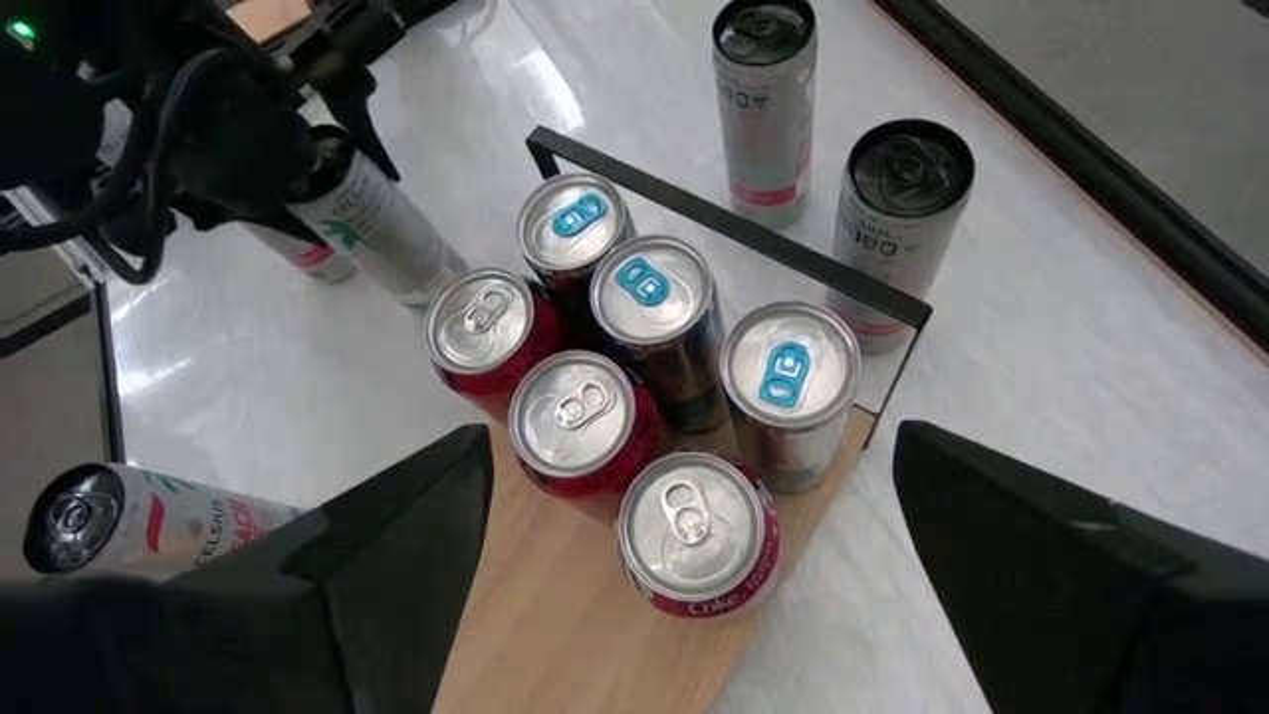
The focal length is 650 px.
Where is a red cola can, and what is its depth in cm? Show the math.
Pixel: (496, 326)
Edges: (451, 388), (527, 284)
Size in the image = sqrt((527 - 451)^2 + (388 - 284)^2) = 129 px
Actual size ≈ 5.9 cm
Depth = focal length * actual size / size in the image = 650 * 5.9 / 129 = 29.7 cm
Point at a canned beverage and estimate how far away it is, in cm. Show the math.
Pixel: (790, 348)
Edges: (722, 378), (848, 413)
Size in the image = sqrt((848 - 722)^2 + (413 - 378)^2) = 131 px
Actual size ≈ 4.8 cm
Depth = focal length * actual size / size in the image = 650 * 4.8 / 131 = 23.8 cm
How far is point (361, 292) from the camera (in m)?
0.533
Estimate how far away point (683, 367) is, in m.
0.279
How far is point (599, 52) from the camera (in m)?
0.584
